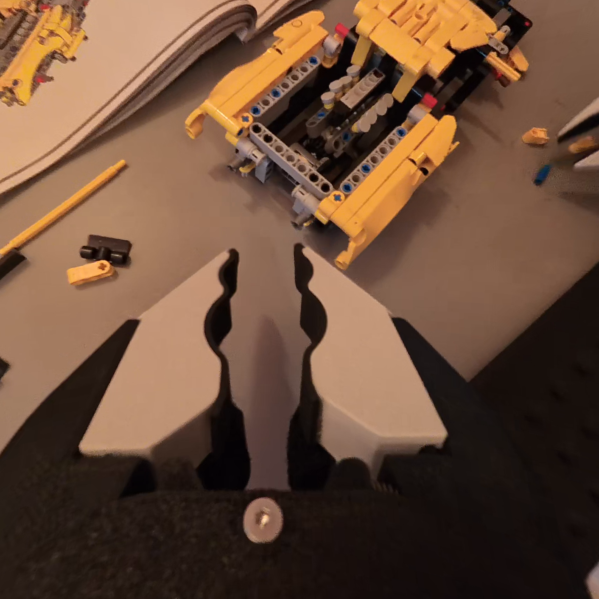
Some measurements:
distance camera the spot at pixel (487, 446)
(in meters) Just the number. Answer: 0.068
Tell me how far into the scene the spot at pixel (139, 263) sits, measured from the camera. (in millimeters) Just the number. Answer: 192
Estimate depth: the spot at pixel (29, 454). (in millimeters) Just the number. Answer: 59
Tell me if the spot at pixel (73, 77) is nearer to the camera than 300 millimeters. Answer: Yes
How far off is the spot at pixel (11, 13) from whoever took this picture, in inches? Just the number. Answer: 7.8
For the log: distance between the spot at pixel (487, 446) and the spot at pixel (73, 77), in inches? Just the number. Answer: 10.8
